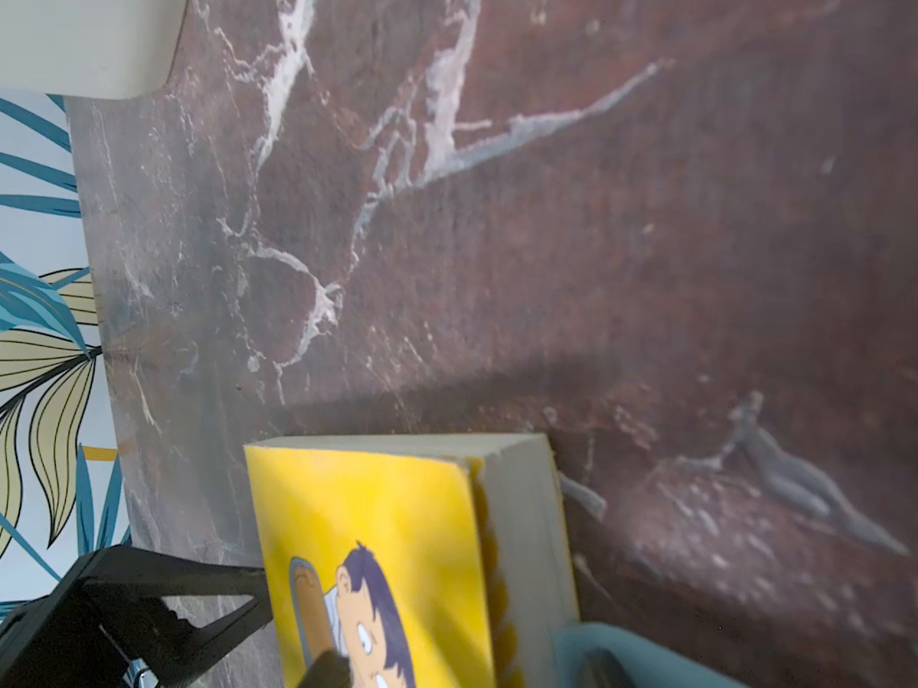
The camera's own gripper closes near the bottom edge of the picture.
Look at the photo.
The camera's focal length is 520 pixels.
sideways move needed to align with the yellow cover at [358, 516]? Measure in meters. Left by 0.025 meters.
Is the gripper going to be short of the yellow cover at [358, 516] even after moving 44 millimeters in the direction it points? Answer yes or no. No.
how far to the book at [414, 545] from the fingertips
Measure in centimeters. 2.4 centimeters.
